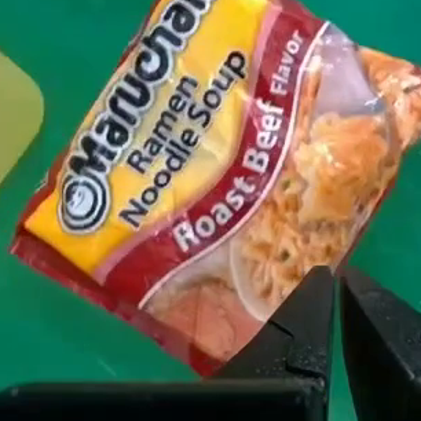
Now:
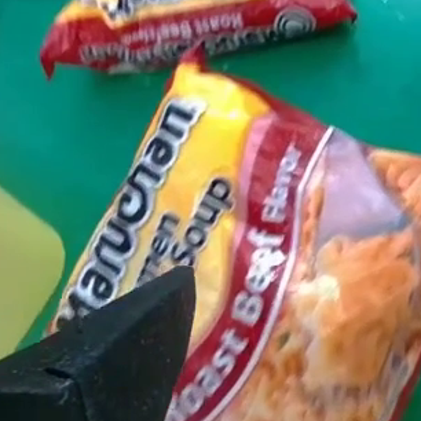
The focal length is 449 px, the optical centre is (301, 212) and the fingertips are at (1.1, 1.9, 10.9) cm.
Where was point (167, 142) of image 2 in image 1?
[188, 10]
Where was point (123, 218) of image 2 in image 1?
[141, 74]
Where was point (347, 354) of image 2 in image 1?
[331, 198]
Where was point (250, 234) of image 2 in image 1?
[258, 102]
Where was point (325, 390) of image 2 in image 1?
[312, 223]
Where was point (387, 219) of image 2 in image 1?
[367, 104]
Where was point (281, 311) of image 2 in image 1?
[284, 164]
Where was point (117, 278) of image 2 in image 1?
[132, 127]
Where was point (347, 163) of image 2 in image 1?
[339, 54]
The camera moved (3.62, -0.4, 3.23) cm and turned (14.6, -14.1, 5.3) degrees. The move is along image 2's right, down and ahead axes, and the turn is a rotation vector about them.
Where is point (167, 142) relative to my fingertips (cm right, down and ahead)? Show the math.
Match in image 1: (188, 10)
Lens distortion: small
With the camera's turn undone = (188, 10) rotated by (-14.6, 14.1, -5.3) degrees = (294, 145)
Shift in x = 294 - 167 = 127 px
Pixels from centre = 294 - 301 = -7 px
Depth = (focal length * move right - pixels from centre * move ahead) / shift = (449 * 3.62 - (-7) * 3.23) / 127 = (1625.38 - (-22.61)) / 127 = 1647.99 / 127 = 13.0 cm
Right of the camera = (x - centre x) * depth / focal length = (167 - 301) * 13.0 / 449 = -3.9 cm
Down from the camera = (y - centre y) * depth / focal length = (142 - 212) * 13.0 / 449 = -2.0 cm
Offset = (right, down, depth) - fingertips = (-3.9, -2.0, 13.0) - (1.1, 1.9, 10.9) = (-5.0, -3.9, 2.1) cm
Between the fingers? no
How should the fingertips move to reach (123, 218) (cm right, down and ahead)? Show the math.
Match in image 1: (141, 74)
Lens distortion: small
With the camera's turn undone = (141, 74) rotated by (-14.6, 14.1, -5.3) degrees = (256, 206)
Shift in x = 256 - 123 = 133 px
Pixels from centre = 256 - 301 = -45 px
Depth = (focal length * move right - pixels from centre * move ahead) / shift = (449 * 3.62 - (-45) * 3.23) / 133 = (1625.38 - (-145.35)) / 133 = 1770.73 / 133 = 13.3 cm
Right of the camera = (x - centre x) * depth / focal length = (123 - 301) * 13.3 / 449 = -5.3 cm
Down from the camera = (y - centre y) * depth / focal length = (218 - 212) * 13.3 / 449 = 0.2 cm
Offset = (right, down, depth) - fingertips = (-5.3, 0.2, 13.3) - (1.1, 1.9, 10.9) = (-6.4, -1.7, 2.4) cm
Between the fingers? no
